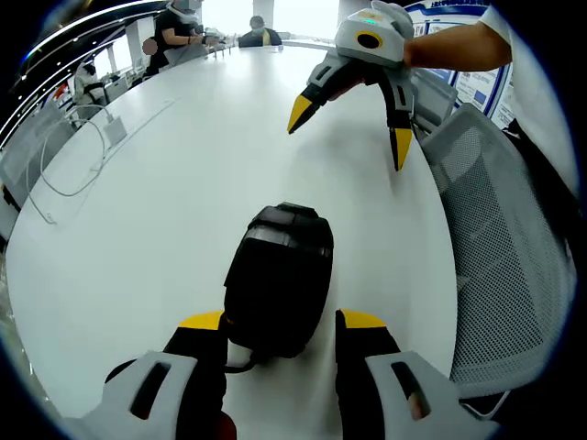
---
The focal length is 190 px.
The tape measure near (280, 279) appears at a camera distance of 0.071 metres.
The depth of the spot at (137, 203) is 0.192 metres.
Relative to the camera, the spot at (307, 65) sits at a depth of 0.624 metres.
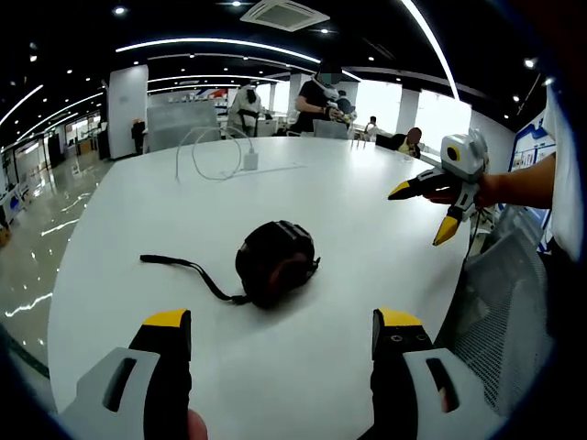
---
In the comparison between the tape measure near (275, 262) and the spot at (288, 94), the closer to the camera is the tape measure near (275, 262).
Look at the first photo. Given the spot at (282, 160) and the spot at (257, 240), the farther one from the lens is the spot at (282, 160).
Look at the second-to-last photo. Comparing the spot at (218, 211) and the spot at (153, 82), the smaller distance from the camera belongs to the spot at (218, 211).
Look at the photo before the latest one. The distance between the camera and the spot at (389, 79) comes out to 0.154 metres.
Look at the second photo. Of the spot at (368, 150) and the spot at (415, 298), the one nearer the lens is the spot at (415, 298).
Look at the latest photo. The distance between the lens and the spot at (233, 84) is 5.377 metres.
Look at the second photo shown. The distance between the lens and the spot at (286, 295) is 0.229 metres.
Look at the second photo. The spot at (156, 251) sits 0.261 metres from the camera.
